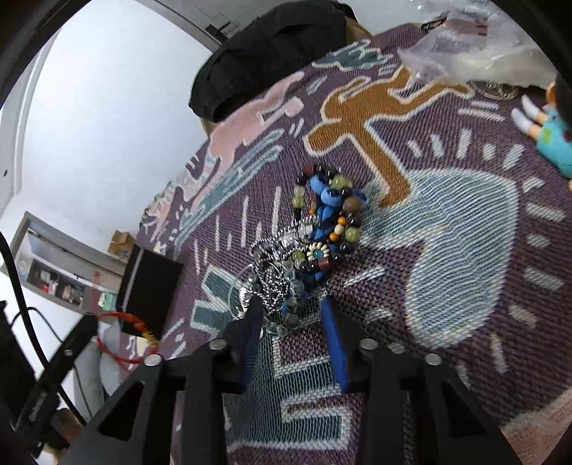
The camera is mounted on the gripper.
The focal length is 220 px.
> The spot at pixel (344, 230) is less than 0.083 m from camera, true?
no
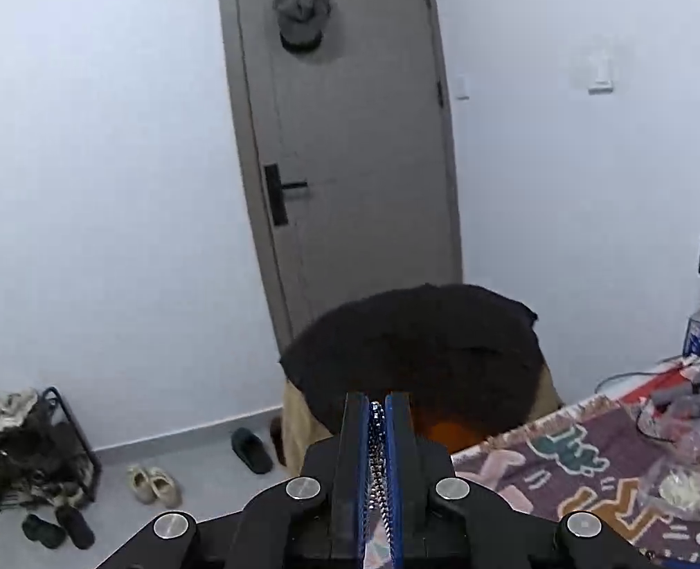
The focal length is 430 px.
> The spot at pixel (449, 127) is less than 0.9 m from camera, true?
no
